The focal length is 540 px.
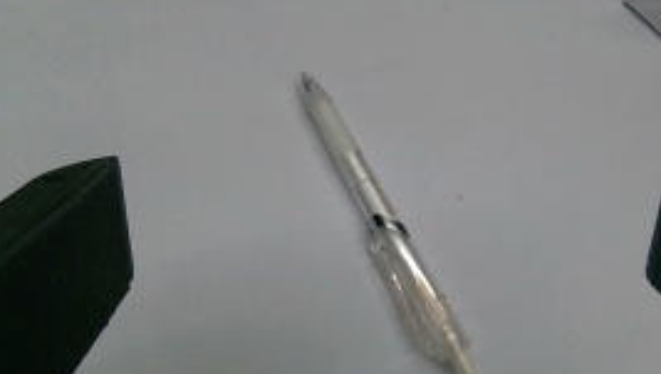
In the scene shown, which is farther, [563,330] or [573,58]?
[573,58]

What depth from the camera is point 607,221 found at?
0.738ft

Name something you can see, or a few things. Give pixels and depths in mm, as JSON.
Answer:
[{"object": "pen", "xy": [382, 221], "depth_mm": 200}]

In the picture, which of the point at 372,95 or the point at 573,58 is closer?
the point at 372,95

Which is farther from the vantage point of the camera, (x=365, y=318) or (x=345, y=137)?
(x=345, y=137)

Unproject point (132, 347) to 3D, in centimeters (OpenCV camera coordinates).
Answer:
(-6.0, 4.9, 16.8)

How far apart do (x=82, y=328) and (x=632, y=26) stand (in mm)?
359

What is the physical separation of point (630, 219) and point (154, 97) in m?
0.213

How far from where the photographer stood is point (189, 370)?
167 mm

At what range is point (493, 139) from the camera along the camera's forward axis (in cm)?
24.7

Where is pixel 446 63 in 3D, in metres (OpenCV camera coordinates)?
(0.061, -0.065, 0.278)

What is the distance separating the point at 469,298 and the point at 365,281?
3.8 cm

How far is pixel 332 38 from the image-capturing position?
0.911 feet

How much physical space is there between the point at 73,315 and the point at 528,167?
207mm

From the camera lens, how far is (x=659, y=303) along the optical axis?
0.666 ft

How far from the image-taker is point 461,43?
290 millimetres

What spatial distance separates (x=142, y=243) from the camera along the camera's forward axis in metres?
0.191

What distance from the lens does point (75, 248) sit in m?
0.077
